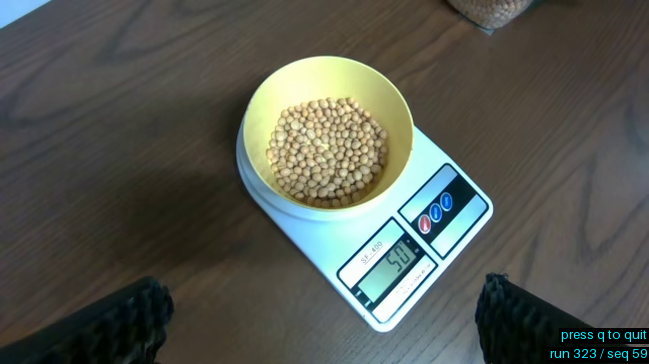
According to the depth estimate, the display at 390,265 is 26.9 cm from the camera.
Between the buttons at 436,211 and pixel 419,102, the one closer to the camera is the buttons at 436,211.
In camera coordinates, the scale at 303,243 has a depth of 26.8 cm.
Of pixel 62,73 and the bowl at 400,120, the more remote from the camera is pixel 62,73.
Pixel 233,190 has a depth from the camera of 30.0 cm.
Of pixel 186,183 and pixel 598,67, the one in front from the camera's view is pixel 186,183.
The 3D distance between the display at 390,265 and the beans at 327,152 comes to 10.6 cm.
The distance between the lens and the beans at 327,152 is 27.1 cm.
